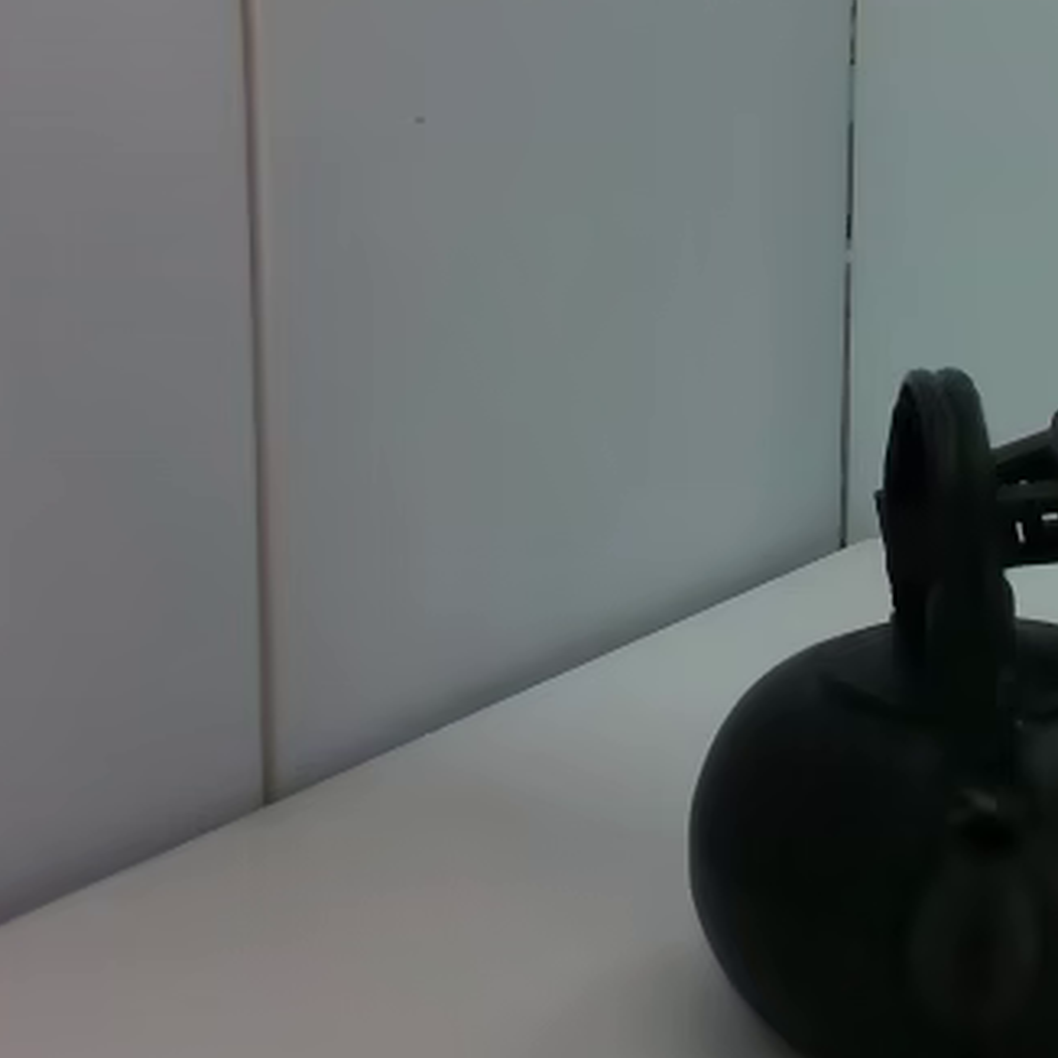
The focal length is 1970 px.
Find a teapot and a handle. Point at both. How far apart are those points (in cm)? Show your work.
Teapot: at (978, 874), depth ≈ 41.0 cm
Handle: at (936, 501), depth ≈ 42.8 cm
Offset in the image plane ≈ 7.6 cm
Depth offset = 42.8 − 41.0 = 1.8 cm
Total distance = √(offset in the image plane² + depth offset²) = √(7.6² + 1.8²) = 7.8 cm
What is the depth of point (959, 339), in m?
0.944
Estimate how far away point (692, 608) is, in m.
0.846
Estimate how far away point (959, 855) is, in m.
0.412
